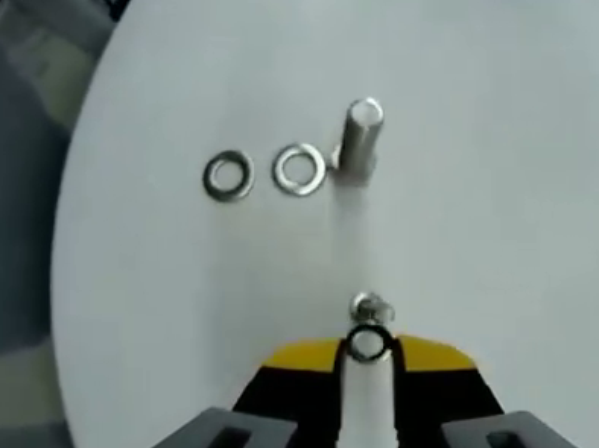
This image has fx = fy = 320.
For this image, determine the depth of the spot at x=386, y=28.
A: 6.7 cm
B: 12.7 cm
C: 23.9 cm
C
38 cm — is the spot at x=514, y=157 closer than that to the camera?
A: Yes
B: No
A
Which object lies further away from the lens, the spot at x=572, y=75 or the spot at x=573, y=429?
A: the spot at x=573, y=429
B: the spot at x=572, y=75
B
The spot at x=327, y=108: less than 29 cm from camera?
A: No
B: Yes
B
